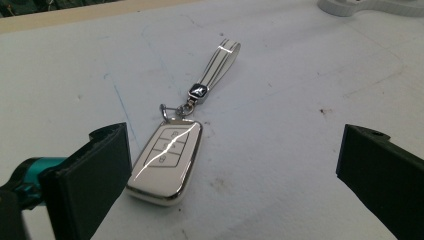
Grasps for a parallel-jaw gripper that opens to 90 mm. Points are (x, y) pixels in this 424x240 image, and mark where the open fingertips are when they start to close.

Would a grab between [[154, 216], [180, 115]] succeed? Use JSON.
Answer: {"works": true}

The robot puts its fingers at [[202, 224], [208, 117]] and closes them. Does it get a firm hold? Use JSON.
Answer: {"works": false, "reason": "slips"}

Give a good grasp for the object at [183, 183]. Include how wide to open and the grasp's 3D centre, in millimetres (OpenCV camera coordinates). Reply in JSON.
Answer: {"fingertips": [[134, 142], [213, 156]], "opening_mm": 63, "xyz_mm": [-30, 23, 170]}

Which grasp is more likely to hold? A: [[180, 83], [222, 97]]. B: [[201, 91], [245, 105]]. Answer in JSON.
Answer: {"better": "A", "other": "finger_hits_object"}

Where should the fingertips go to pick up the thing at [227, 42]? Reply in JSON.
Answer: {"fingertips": [[193, 71], [226, 85]]}

